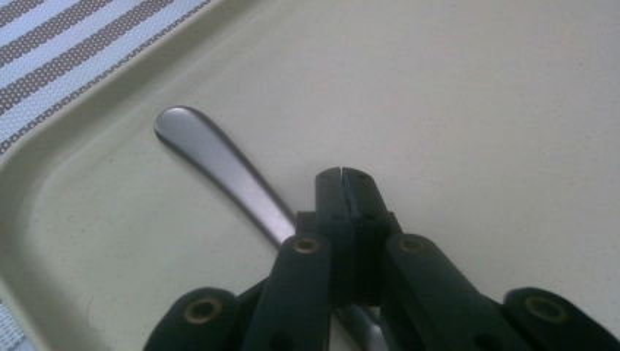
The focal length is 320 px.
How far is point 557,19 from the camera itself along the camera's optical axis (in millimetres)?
147

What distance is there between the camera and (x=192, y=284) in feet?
0.350

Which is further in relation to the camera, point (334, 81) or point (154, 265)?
point (334, 81)

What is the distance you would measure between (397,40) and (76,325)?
16.1cm

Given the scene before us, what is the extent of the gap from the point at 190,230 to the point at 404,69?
0.108 m

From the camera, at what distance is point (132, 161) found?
0.121 metres

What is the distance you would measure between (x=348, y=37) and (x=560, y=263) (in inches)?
4.76

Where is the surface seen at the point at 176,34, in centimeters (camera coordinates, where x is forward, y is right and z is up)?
(12.8, -5.5, 5.8)

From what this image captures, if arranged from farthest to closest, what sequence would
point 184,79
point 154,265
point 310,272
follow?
1. point 184,79
2. point 154,265
3. point 310,272

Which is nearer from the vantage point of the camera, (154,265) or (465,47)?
(154,265)

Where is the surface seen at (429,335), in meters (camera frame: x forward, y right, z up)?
(0.052, 0.019, -0.026)

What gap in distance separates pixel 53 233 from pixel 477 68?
0.586 ft

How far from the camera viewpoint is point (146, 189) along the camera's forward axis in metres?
0.117

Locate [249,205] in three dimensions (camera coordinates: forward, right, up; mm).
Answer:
(99, -19, -9)

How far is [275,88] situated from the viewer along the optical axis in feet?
0.433

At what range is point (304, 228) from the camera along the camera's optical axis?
3.19 inches

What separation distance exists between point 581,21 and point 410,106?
0.097 m

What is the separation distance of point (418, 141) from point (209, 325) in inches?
4.00

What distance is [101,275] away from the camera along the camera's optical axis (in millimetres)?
107

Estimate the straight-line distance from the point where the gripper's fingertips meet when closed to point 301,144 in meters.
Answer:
0.026

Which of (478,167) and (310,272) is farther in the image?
(478,167)

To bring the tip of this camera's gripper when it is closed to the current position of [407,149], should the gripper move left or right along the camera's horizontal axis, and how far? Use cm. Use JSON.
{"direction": "right", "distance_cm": 2.8}

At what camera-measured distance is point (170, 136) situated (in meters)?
0.116

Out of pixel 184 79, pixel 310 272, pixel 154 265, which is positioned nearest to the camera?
pixel 310 272

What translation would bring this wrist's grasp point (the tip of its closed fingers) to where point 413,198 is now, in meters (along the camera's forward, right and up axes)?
(0.004, 0.028, -0.001)

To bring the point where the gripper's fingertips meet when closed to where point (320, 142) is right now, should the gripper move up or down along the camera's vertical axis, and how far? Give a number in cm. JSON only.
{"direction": "up", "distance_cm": 2.0}

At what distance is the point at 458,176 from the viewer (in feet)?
0.396
